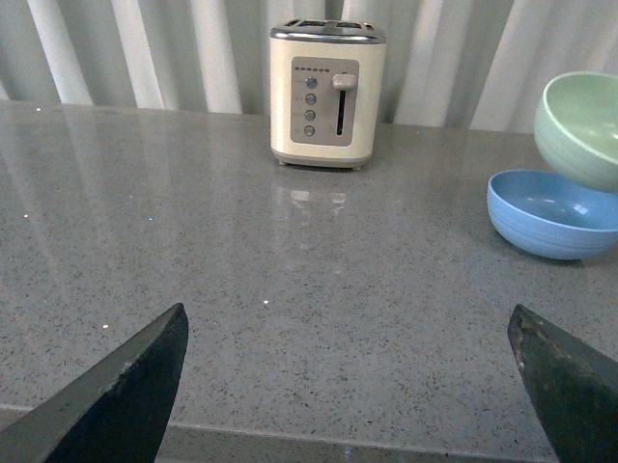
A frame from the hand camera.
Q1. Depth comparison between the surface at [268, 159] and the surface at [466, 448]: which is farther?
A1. the surface at [268, 159]

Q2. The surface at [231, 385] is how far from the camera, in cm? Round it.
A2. approximately 25 centimeters

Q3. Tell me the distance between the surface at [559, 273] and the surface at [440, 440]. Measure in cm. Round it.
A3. approximately 24 centimeters

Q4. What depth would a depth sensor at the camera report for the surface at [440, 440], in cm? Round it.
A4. approximately 23 centimeters

